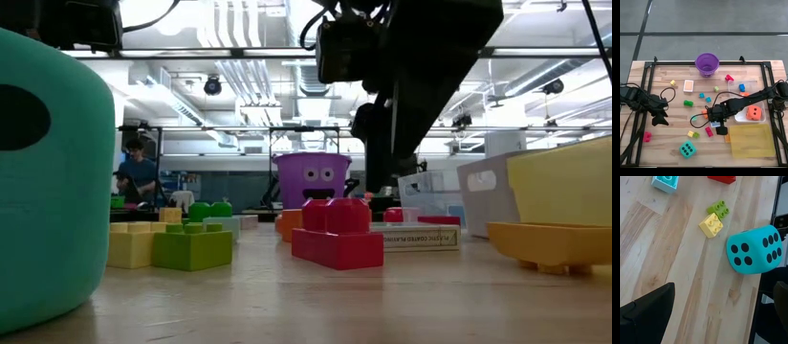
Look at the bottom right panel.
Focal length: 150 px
Q: If the jaws kept going straight ahead, would they pass within 3.9 cm of the teal dice at 755,248?
A: No
Q: Along the approach axis only, how far from the fingertips to the teal dice at 755,248? Report lengths in cm. No need to be exact.
A: About 15 cm
